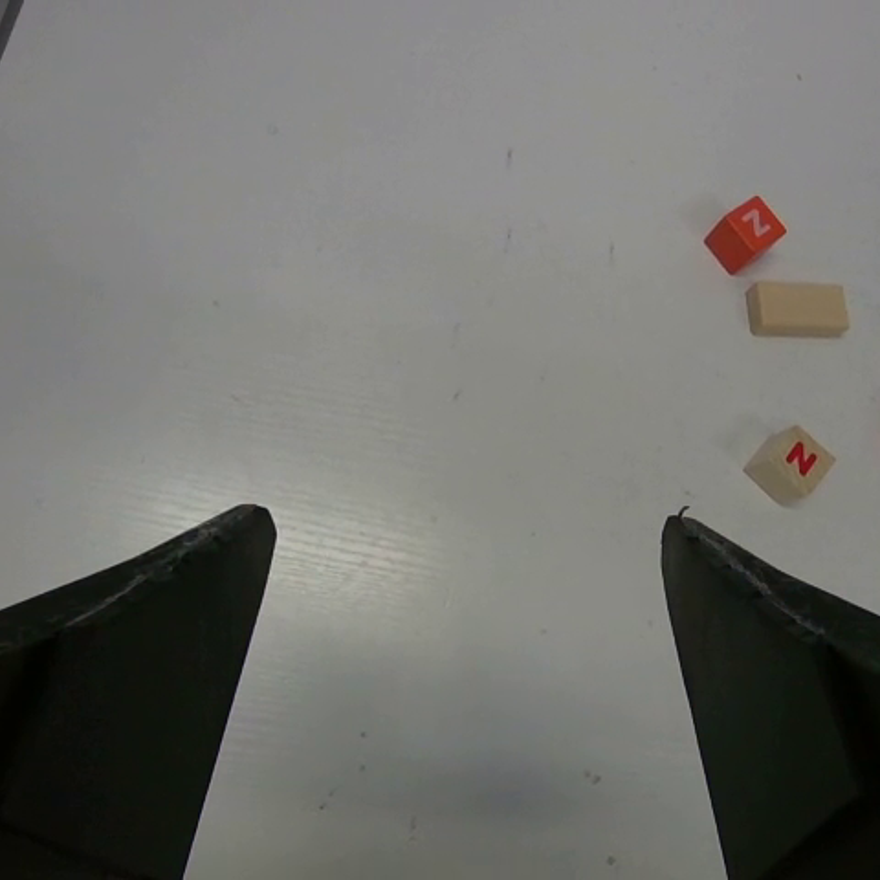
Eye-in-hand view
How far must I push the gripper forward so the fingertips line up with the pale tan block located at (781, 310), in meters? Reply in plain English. To be level with the pale tan block located at (781, 310), the gripper must still advance 0.257 m.
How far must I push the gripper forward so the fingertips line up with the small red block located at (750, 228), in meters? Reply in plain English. To be level with the small red block located at (750, 228), the gripper must still advance 0.288 m.
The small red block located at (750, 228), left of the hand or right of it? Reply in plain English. The lateral correction needed for the small red block located at (750, 228) is to the right.
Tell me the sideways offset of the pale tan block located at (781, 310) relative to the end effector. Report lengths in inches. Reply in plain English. In the left-right direction, the pale tan block located at (781, 310) is displaced from the claw by 7.0 in to the right.
